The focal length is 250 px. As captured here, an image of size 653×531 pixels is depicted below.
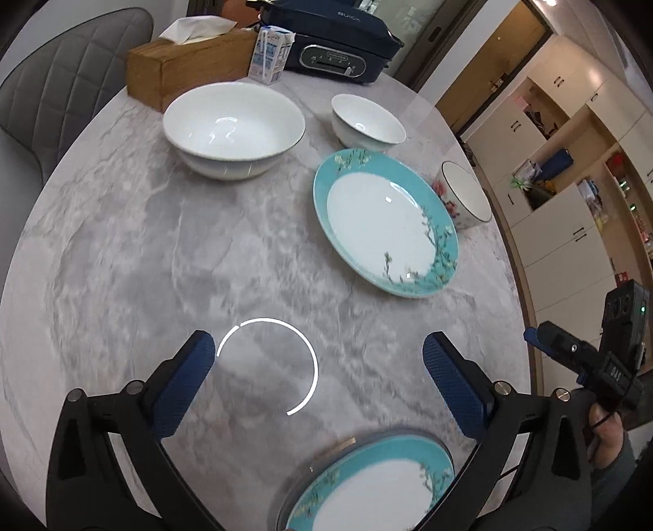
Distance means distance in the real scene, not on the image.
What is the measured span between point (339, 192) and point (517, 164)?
9.055 ft

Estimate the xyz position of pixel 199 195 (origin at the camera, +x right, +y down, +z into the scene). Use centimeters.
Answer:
(-12.6, -7.0, 24.0)

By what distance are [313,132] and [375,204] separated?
0.486ft

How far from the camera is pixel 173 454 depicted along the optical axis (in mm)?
133

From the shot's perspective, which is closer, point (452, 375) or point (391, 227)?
point (452, 375)

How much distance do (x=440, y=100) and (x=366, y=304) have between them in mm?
3094

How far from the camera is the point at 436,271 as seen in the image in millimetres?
287

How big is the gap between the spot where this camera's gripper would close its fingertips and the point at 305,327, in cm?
9.6

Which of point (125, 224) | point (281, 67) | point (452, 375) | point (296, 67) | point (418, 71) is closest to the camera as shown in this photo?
point (452, 375)

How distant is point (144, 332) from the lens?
0.169 m

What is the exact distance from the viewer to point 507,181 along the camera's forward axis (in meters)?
2.044

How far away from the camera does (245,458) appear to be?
0.154m

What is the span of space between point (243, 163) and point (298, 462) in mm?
271

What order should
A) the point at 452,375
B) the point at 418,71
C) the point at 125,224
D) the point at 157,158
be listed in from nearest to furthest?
the point at 452,375, the point at 125,224, the point at 157,158, the point at 418,71

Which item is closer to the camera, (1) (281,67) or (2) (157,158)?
(2) (157,158)

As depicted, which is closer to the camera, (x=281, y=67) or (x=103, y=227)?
(x=103, y=227)

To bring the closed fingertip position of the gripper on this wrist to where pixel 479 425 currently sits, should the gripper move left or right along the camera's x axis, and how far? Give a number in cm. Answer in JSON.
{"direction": "right", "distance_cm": 5.2}

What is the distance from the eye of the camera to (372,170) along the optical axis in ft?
1.091

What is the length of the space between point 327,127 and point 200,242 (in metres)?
0.276

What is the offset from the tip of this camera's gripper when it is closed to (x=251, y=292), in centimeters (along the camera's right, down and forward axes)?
(-6.0, -0.8, 8.9)

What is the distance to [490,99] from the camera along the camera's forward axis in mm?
2051

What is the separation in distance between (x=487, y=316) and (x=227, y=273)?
1.192ft

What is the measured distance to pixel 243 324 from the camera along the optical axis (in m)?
0.204

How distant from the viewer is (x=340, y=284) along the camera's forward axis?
0.254m

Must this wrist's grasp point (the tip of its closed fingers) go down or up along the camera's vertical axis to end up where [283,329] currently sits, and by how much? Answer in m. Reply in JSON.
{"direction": "down", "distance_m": 0.024}

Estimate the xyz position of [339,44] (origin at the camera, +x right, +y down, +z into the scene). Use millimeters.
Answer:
(42, -444, 373)

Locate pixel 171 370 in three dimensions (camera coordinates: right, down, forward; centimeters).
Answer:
(-5.3, 3.9, 7.4)
